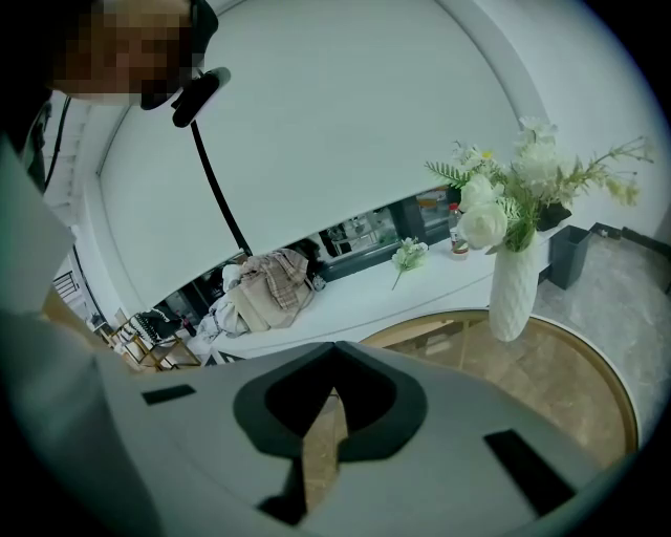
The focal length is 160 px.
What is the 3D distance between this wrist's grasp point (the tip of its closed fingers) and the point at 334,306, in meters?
0.593

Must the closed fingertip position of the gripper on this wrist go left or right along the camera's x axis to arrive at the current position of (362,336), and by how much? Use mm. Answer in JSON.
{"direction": "right", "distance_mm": 123}

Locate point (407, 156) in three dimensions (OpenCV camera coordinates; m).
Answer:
(0.311, -0.463, 0.571)

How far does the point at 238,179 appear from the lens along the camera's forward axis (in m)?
0.648

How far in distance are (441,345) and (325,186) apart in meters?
0.705

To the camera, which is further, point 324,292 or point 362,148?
point 324,292

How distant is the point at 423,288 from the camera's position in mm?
566

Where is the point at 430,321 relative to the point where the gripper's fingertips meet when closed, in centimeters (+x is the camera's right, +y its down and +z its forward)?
(24.0, 8.8, 23.5)

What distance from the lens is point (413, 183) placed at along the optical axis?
60.9cm

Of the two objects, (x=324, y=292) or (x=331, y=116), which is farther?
(x=324, y=292)

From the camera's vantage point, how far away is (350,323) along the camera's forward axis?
60.9cm

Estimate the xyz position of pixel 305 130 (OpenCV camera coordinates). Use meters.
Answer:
(-0.127, -0.576, 0.558)

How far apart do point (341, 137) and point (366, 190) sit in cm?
25.2

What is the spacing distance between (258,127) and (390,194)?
68.4 centimetres

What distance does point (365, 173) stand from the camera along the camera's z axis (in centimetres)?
61.4

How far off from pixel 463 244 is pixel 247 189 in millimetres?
976

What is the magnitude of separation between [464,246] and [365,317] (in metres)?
0.490

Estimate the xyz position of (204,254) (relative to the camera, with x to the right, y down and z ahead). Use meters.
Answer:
(-0.782, -0.059, 0.793)

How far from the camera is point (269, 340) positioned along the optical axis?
65.1cm

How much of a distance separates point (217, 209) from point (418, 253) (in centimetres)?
103.0

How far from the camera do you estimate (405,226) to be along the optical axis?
748mm

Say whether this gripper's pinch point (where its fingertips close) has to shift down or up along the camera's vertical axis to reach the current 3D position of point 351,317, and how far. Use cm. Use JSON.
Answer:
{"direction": "down", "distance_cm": 16.0}

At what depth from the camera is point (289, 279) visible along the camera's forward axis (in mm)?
686

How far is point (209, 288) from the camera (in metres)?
1.235

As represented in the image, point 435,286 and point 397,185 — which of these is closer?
point 435,286
